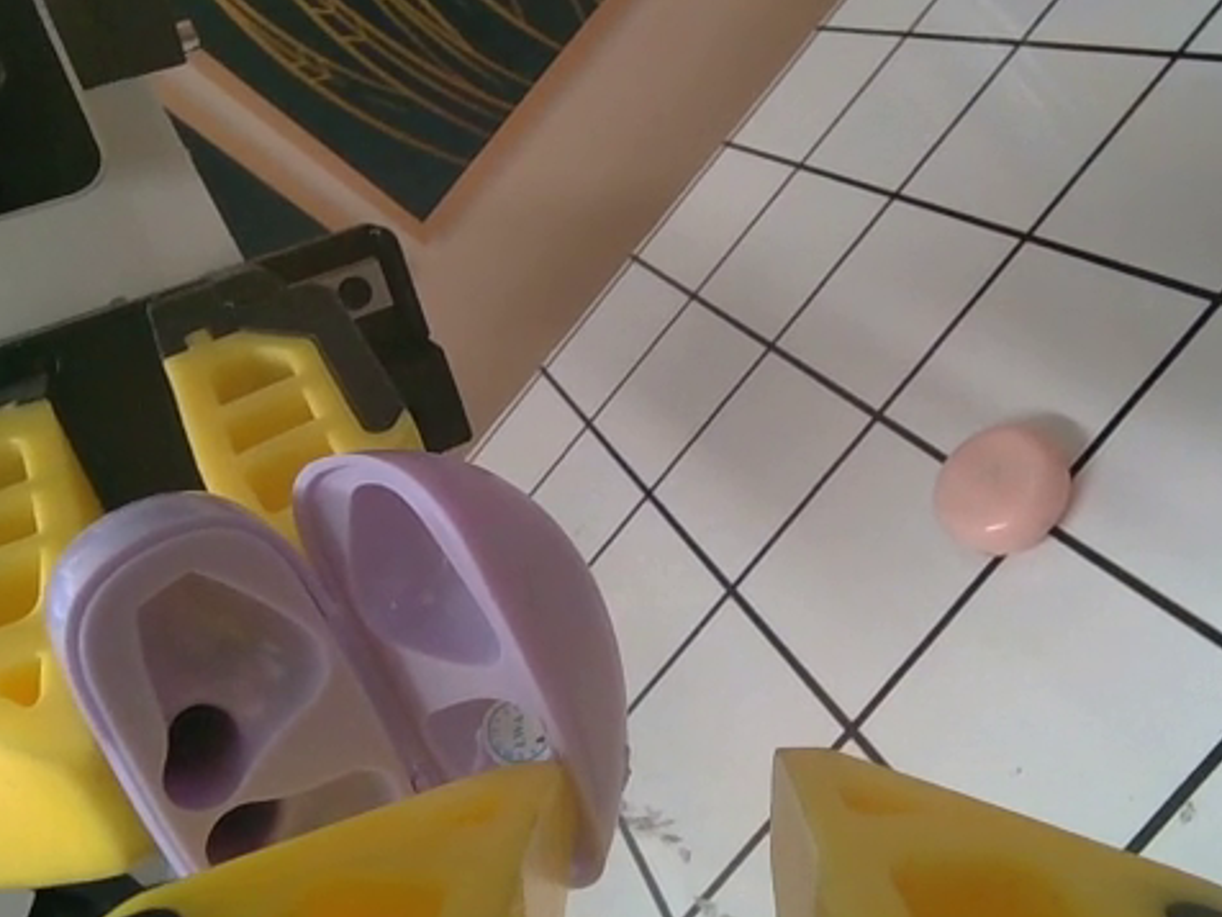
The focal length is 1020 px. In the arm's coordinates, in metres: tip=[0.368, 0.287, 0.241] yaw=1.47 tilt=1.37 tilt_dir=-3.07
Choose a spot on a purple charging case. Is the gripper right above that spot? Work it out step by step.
Purple charging case: pixel (268, 689)
Where the gripper would land: (668, 806)
Error right in the picture ≈ -0.019 m
Error up in the picture ≈ 0.004 m
Picture right, in the arm's axes = (cos(yaw), sin(yaw)) = (cos(1.47), sin(1.47)) = (0.101, 0.995)
Picture up, in the arm's axes = (-sin(yaw), cos(yaw)) = (-0.995, 0.101)
Move = error right × picture right + error up × picture up = -0.019 × (0.101, 0.995) + 0.004 × (-0.995, 0.101) = (-0.006, -0.019) m
Goal = tip + move = (0.368, 0.287) + (-0.006, -0.019) = (0.362, 0.268) m
Distance to move = √((-0.006)² + (-0.019)²) = 0.01992 m
Lined up (within 0.02 m)? 0.01992 < 0.02, so yes
